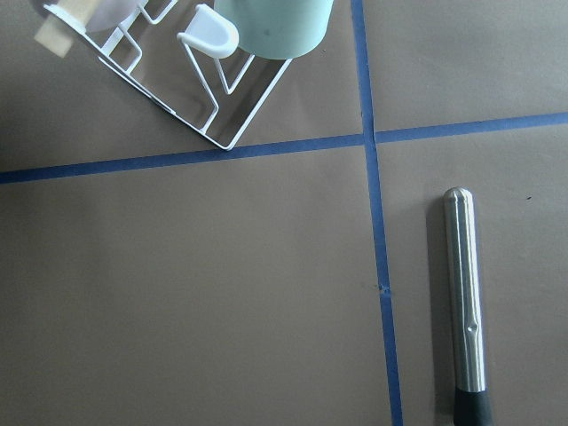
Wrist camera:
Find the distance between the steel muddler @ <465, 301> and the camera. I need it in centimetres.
34.6 centimetres
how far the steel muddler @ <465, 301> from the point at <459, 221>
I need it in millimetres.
67 millimetres
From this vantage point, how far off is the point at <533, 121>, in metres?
0.359 metres
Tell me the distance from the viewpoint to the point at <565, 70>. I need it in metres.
0.358 metres
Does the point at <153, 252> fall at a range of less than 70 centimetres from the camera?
yes
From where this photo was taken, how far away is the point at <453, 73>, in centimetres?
35.5 centimetres
